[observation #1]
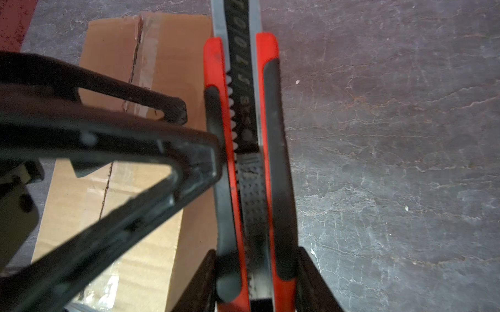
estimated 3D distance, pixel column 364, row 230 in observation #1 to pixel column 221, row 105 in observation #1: 27.8 cm
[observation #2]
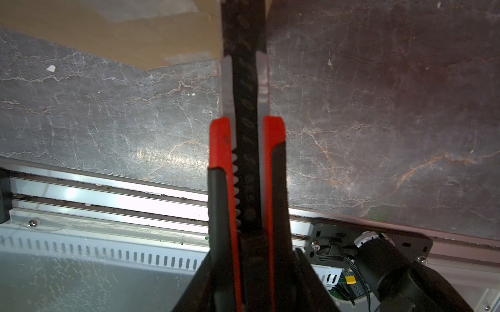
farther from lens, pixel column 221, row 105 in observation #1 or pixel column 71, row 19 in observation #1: pixel column 71, row 19 in observation #1
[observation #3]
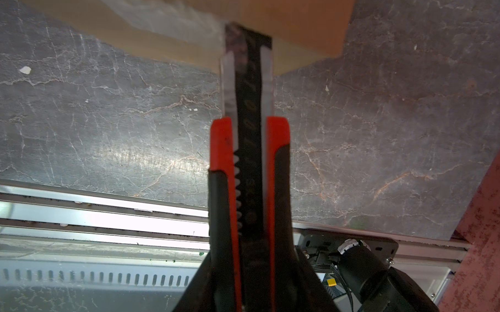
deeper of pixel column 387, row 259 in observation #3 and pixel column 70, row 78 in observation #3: pixel column 387, row 259 in observation #3
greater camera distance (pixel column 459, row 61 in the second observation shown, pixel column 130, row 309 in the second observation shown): pixel column 130, row 309 in the second observation shown
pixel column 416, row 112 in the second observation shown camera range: 24.6 cm
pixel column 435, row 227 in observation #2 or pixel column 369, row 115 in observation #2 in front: pixel column 369, row 115 in observation #2
